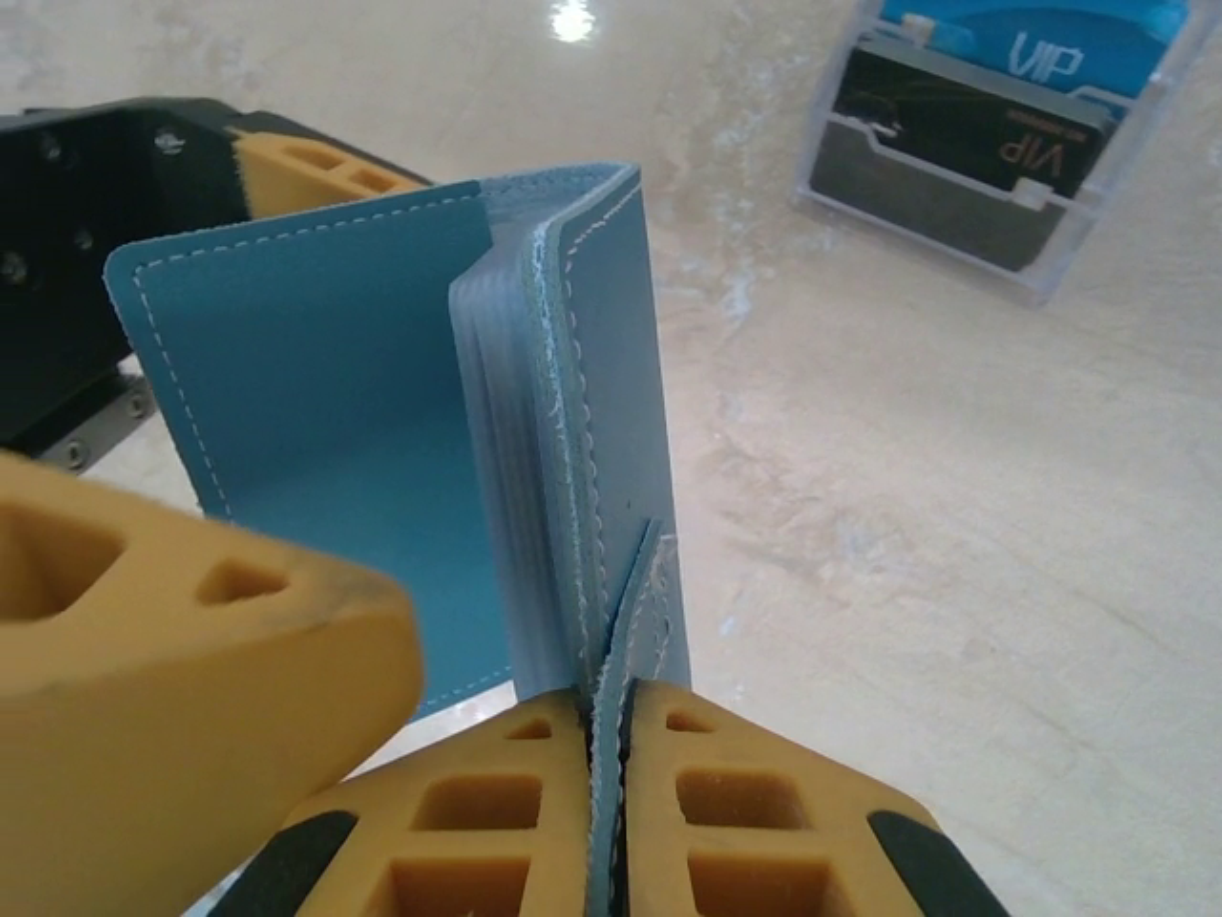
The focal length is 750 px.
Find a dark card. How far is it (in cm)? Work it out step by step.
Pixel: (955, 142)
Endpoints: (842, 79), (1095, 162)
Apparent span = sqrt((1095 - 842)^2 + (162 - 79)^2) = 266 px
True span ≈ 8.7 cm
Distance = focal length * true span / apparent span = 750 * 8.7 / 266 = 24.5 cm
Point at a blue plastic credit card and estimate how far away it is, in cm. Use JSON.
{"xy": [1041, 42], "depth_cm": 24.4}
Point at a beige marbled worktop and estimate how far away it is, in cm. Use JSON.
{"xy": [919, 497], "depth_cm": 28.5}
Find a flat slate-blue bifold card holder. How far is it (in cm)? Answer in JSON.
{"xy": [325, 423], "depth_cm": 11.6}
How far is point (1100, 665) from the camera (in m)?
0.261
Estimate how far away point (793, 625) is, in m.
0.293
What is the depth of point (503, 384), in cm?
8.3
